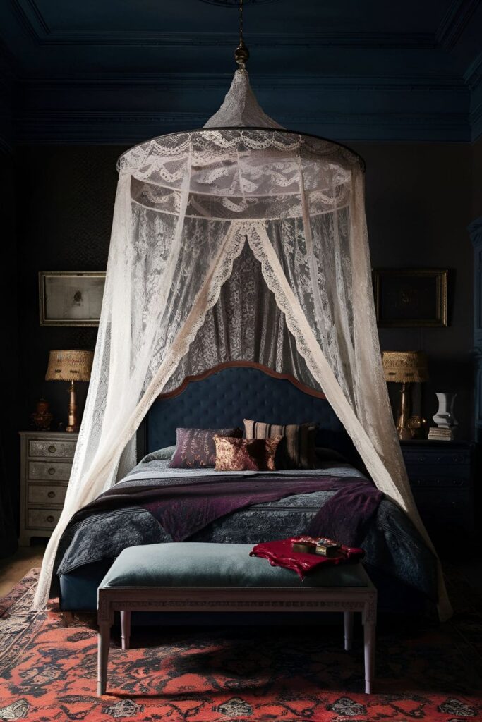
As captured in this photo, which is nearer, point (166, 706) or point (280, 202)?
point (166, 706)

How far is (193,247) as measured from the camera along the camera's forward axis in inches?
177

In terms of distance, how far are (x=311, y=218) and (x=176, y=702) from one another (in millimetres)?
2536

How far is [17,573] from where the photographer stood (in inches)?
178

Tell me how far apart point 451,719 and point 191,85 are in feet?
15.0

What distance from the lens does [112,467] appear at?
3.83 metres

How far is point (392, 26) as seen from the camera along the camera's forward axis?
15.5 ft

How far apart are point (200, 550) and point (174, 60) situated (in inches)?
144

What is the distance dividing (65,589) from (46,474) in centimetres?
189

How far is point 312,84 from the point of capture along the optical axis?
17.9 ft

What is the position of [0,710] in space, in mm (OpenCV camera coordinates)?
(-905, 1315, 2693)

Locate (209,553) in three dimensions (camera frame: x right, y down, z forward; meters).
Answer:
(-0.13, 0.82, 3.04)

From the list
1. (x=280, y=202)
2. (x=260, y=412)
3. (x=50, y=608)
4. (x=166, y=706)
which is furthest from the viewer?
(x=260, y=412)

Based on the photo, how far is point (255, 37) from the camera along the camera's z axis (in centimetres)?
488

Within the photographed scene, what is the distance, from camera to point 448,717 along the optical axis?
2.66m

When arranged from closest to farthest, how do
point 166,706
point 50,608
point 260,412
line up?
point 166,706 → point 50,608 → point 260,412

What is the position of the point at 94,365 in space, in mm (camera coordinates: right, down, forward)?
(-770, 24, 3758)

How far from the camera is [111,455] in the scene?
12.2 feet

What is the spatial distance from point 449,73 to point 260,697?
14.9 feet

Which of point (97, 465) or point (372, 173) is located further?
point (372, 173)

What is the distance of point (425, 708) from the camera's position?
2.73 metres

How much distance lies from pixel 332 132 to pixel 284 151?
215 centimetres

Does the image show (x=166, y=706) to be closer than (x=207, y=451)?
Yes
